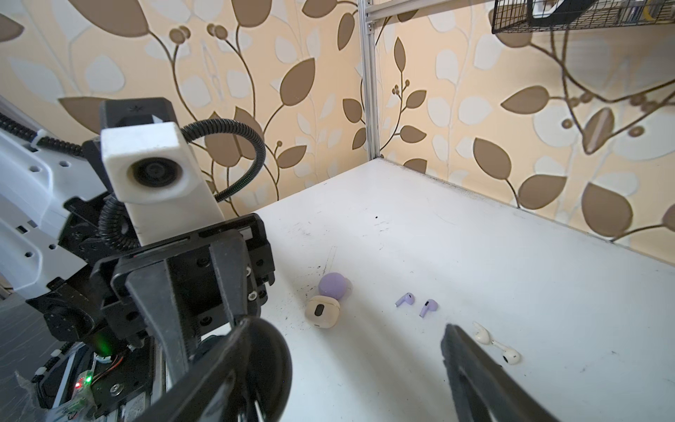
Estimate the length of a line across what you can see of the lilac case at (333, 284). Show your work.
Physical size: about 5.1 cm
Endpoints: (320, 280), (348, 289)
Size in the image = sqrt((348 - 320)^2 + (289 - 280)^2) = 29 px
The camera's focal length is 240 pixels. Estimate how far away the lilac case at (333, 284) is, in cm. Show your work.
Distance = focal length * physical size / size in the image = 240 * 5.1 / 29 = 42.2 cm
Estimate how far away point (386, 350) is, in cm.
32.8
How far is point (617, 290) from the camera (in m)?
0.358
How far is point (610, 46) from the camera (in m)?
0.374
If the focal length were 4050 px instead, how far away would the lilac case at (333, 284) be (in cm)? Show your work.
Distance = focal length * physical size / size in the image = 4050 * 5.1 / 29 = 712.2 cm
